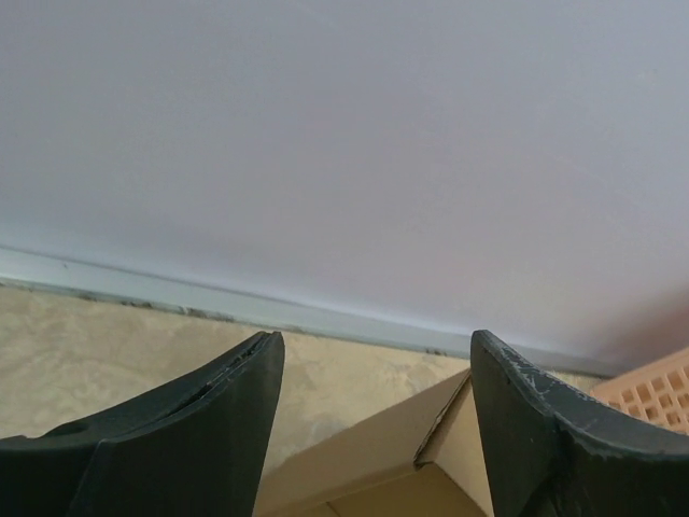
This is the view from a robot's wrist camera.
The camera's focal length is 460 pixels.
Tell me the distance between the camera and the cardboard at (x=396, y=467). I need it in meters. 0.167 meters.
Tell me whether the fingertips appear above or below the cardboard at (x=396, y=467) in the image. Above.
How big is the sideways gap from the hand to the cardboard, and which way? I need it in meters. Right 0.007 meters.
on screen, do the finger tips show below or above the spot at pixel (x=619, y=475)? Above.
